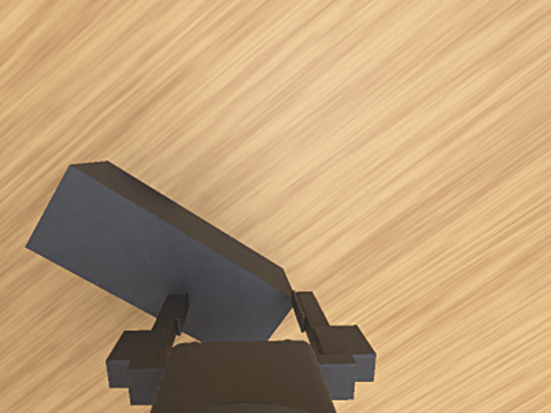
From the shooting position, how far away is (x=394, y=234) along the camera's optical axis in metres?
0.230

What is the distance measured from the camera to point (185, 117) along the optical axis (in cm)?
18.5

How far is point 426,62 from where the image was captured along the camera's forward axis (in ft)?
0.675

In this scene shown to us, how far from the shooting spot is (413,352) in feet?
0.842

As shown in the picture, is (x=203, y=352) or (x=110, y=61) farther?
(x=110, y=61)

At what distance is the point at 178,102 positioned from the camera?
182mm

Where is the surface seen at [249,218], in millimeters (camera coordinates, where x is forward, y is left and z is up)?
(208, 21, -9)

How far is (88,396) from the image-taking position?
0.709ft

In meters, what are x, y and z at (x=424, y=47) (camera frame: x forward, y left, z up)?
(0.203, -0.099, 0.109)

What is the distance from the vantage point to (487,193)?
9.25 inches

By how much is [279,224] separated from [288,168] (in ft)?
0.141

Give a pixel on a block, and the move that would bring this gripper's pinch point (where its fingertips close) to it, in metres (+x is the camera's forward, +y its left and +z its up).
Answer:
[160, 255], offset (-0.010, 0.046, 0.026)

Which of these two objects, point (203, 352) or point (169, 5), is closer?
point (203, 352)

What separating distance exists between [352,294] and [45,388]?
268mm

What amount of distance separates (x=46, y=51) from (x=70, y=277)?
0.522ft

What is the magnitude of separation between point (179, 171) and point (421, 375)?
272mm

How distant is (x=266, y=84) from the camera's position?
0.190 meters
